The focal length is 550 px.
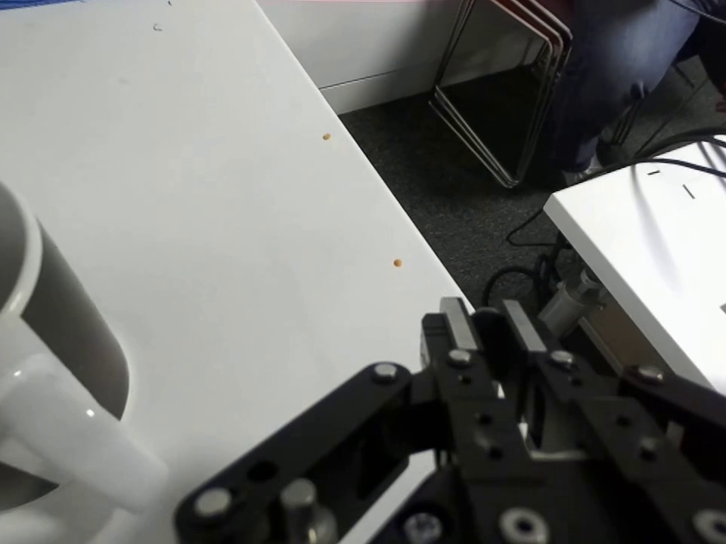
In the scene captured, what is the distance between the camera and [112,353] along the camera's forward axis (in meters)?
0.22

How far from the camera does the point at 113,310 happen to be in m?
0.26

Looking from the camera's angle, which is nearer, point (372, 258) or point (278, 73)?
point (372, 258)

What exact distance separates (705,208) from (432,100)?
1252 mm

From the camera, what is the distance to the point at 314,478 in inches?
3.54

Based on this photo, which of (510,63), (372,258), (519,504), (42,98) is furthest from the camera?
(510,63)

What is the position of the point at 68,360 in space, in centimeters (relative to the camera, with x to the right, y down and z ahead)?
(-9.2, 2.8, 17.5)

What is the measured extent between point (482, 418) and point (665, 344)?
1.499ft

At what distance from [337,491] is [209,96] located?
0.994 ft

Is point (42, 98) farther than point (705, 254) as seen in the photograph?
No

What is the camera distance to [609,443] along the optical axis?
0.301ft

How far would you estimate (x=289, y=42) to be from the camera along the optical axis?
1.29 metres

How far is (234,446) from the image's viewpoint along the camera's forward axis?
0.23 metres

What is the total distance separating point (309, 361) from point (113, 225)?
0.414 ft

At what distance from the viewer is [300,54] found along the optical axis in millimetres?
1334

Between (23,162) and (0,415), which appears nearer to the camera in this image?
(0,415)

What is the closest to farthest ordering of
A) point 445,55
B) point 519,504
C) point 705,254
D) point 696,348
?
1. point 519,504
2. point 696,348
3. point 705,254
4. point 445,55

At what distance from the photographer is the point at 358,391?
0.367 feet

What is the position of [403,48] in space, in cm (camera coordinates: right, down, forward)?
(11.1, -60.5, 147.6)

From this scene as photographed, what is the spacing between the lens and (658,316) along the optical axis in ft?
1.58

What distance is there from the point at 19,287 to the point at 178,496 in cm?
11.1

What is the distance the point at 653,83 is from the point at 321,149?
3.642 ft

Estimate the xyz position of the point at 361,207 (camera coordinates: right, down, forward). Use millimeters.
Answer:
(0, -36, 306)
